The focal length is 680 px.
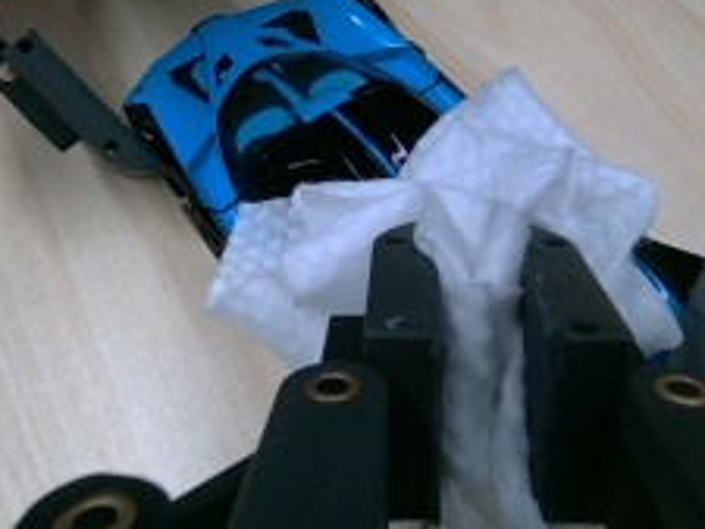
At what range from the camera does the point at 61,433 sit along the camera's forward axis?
14.7cm

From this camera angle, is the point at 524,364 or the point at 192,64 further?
the point at 192,64

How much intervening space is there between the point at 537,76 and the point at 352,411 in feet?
0.473

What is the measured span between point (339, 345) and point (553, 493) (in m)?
0.029

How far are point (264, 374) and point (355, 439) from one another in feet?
0.294

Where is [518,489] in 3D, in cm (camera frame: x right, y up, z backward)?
(2.0, -2.7, -8.1)

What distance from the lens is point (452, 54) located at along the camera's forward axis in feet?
0.621

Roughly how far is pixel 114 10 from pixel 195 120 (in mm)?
78

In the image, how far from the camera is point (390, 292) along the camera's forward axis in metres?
0.078

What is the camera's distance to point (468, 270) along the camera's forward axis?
8.7 centimetres

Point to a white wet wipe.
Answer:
[490,195]

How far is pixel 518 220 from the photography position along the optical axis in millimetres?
91

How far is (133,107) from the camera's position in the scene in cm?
16.8

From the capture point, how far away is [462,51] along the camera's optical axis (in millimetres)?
190

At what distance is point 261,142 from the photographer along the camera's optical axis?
0.156 metres

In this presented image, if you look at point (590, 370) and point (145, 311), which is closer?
point (590, 370)

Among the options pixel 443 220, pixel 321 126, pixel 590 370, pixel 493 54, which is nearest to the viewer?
pixel 590 370

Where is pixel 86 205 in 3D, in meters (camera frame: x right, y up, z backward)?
(-0.067, 0.015, -0.176)
